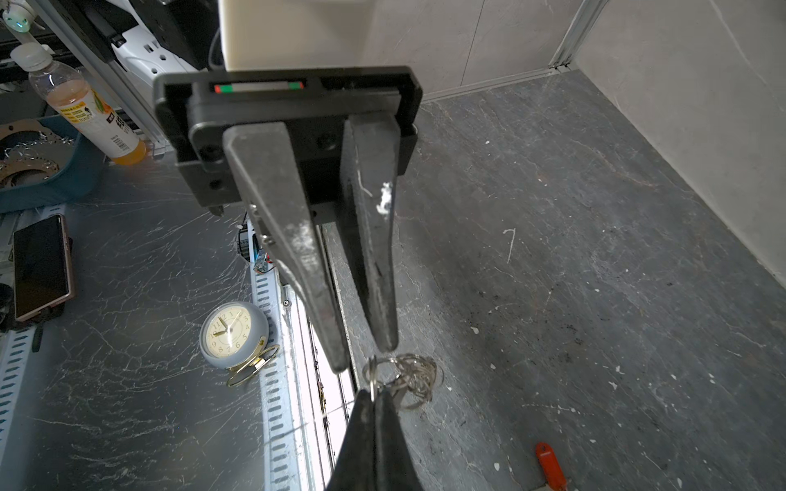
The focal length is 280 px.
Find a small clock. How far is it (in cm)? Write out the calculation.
Position in the image: (236, 328)
Edges: (212, 311), (261, 367)
Span in pixels = √((261 - 212)² + (367 - 311)²) = 74 px
Real span ≈ 10.3 cm
Distance from the camera = focal length × real span / span in pixels = 280 × 10.3 / 74 = 39.0 cm
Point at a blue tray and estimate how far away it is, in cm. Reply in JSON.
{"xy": [75, 181], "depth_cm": 50.0}
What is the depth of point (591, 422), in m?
0.374
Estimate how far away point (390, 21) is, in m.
0.571
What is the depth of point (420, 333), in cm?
42.5
